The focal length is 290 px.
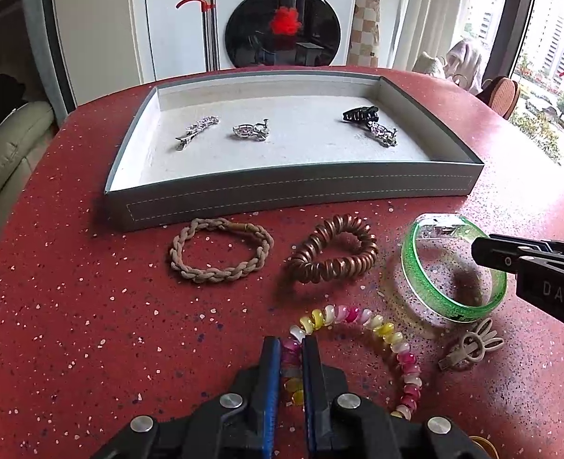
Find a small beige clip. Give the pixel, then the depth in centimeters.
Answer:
[472,348], 12.9 centimeters

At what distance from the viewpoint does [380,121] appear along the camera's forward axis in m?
0.303

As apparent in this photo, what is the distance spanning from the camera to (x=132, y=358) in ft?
0.415

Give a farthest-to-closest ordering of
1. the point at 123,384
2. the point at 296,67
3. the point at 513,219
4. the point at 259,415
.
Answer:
the point at 296,67
the point at 513,219
the point at 123,384
the point at 259,415

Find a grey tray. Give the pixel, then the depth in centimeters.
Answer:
[289,192], 19.1 centimeters

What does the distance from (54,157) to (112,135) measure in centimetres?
8.6

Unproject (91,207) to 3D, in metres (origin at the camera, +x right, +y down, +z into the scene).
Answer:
(-0.160, -0.024, 0.207)

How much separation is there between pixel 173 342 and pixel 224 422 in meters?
0.081

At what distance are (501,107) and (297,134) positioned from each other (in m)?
0.847

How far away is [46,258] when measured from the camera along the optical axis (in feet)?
0.560

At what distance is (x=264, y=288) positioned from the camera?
15.8cm

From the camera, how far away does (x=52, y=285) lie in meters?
0.156

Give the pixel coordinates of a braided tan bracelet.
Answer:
(220, 256)

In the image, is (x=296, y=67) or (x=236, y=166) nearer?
(x=236, y=166)

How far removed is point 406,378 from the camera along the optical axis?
11.7 centimetres

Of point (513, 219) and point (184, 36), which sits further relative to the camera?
point (184, 36)

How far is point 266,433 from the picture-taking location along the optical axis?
6.3 centimetres

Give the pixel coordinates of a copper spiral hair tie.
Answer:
[333, 256]

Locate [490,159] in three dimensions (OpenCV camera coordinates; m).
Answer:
(0.254, -0.096, 0.286)

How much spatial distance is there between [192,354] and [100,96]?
1027mm

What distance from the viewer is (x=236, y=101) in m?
0.326
